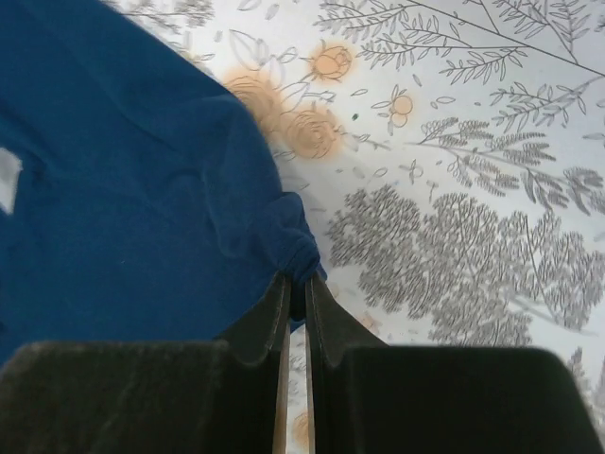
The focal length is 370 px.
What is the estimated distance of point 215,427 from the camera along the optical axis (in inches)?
1.35

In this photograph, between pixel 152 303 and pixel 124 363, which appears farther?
pixel 152 303

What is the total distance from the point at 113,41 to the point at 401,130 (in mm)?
172

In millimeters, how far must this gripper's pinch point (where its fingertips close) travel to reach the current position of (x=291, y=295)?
22

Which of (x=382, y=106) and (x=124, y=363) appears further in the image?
(x=382, y=106)

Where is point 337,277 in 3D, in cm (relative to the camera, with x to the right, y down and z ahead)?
(2.2, 2.9, 22.9)

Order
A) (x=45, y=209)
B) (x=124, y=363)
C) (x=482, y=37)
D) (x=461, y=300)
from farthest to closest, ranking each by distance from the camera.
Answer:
(x=45, y=209) > (x=461, y=300) > (x=482, y=37) > (x=124, y=363)

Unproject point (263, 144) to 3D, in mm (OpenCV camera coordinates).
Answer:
(-22, -48, 205)

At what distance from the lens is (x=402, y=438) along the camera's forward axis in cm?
2.9

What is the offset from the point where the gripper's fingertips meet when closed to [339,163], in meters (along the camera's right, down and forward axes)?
(0.022, -0.058, 0.063)

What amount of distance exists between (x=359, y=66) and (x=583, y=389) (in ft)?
0.74

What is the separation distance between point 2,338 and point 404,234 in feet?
0.98

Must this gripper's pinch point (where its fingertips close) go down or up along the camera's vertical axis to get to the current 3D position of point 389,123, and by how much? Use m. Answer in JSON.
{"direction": "up", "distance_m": 0.078}

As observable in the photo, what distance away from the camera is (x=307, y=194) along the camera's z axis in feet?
0.72

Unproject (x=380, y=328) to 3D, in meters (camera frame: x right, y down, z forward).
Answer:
(0.048, 0.061, 0.232)

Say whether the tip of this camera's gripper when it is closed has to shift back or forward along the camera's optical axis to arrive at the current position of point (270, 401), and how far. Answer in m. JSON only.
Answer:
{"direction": "back", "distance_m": 0.096}

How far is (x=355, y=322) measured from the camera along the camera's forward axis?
0.303 feet

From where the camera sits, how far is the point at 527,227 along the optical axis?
0.661 ft

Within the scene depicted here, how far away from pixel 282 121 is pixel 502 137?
119 millimetres

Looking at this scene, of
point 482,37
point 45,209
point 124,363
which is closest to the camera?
point 124,363

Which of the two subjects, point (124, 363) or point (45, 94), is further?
point (45, 94)

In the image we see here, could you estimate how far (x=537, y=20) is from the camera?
0.18 m

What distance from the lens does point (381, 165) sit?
20.8 cm

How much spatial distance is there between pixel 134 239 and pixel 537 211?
243 millimetres

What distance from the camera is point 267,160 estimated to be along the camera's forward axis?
202 millimetres

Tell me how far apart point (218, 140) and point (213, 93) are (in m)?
0.03

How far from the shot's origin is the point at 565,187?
19.3 centimetres
